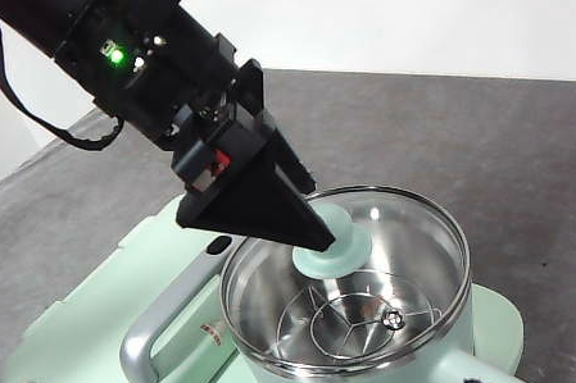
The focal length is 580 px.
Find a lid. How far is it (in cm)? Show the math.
Location: (305, 324)
Edge pixels: (243, 351), (449, 216)
Apparent size = sqrt((449 - 243)^2 + (351 - 216)^2) = 246 px
True size: about 15.3 cm
Distance from the camera = focal length * true size / apparent size = 580 * 15.3 / 246 = 36.1 cm
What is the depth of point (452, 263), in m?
0.349
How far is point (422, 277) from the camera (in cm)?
36.6
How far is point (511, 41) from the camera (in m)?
0.687
